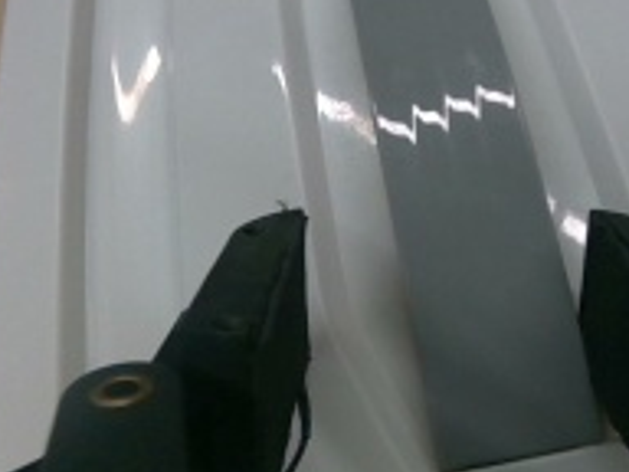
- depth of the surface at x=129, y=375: 3.0 in
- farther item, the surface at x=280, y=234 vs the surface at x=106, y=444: the surface at x=280, y=234
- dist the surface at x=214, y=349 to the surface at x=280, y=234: 1.3 in
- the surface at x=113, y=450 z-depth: 2.5 in
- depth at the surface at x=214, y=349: 3.0 in
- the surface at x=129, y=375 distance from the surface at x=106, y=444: 0.4 in
